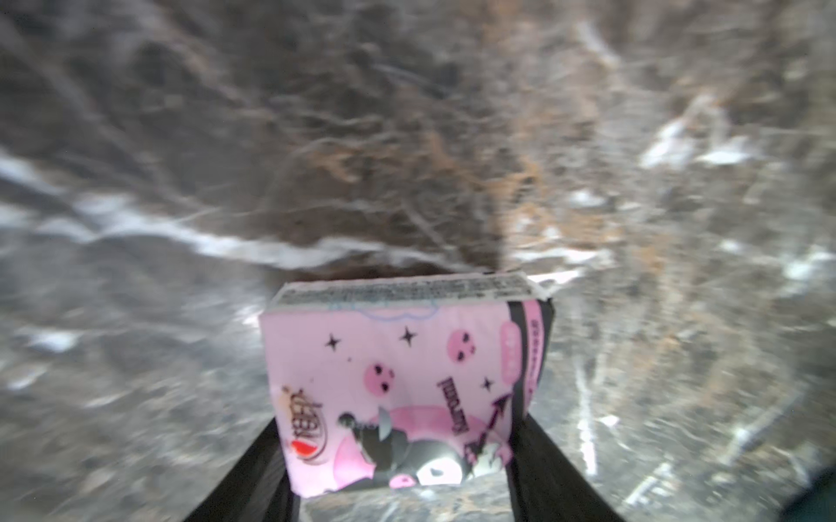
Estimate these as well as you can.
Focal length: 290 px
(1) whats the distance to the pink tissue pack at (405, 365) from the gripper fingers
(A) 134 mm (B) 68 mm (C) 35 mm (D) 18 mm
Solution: (C) 35 mm
